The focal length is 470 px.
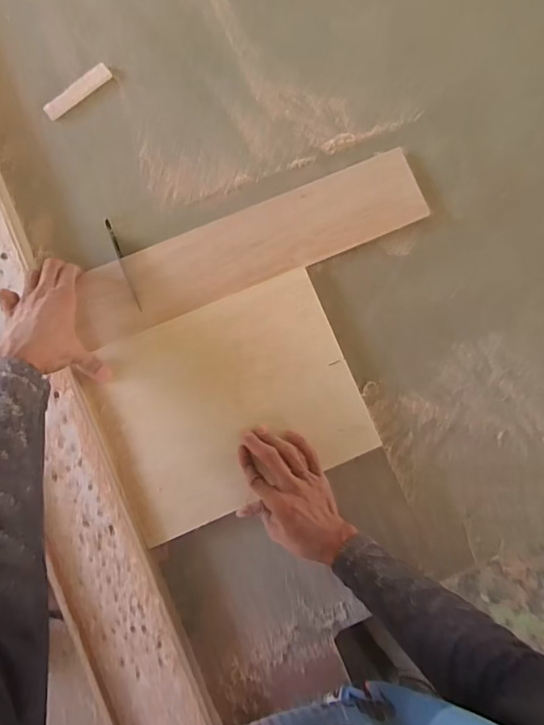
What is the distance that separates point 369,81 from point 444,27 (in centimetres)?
12.2

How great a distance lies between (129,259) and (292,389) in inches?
10.37

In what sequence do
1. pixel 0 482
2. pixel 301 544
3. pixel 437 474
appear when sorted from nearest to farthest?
1. pixel 0 482
2. pixel 301 544
3. pixel 437 474

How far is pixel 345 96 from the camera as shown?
64.2 cm

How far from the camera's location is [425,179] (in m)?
0.640

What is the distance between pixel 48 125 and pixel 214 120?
215mm

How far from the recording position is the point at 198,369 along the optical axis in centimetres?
59.1

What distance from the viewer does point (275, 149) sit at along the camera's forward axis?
0.632 metres

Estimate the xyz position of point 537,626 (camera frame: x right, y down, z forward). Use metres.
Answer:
(0.731, 0.728, 1.307)

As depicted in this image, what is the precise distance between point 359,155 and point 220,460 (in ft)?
1.450

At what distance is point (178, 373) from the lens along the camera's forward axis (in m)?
0.590

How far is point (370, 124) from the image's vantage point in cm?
64.3

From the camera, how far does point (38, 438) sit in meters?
0.448

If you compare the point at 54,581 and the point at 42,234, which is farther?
the point at 42,234

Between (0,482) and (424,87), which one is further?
(424,87)

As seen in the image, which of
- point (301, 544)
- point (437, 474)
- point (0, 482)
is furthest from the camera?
point (437, 474)

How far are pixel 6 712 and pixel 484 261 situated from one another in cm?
65.5

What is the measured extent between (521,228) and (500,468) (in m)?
0.314

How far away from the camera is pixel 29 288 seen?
0.539m

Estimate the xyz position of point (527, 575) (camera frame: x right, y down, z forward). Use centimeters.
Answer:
(71.3, 59.5, 132.4)

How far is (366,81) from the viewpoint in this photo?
2.118 feet

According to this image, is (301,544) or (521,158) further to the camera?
(521,158)

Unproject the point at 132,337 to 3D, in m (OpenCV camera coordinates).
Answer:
(-0.173, -0.032, 0.589)
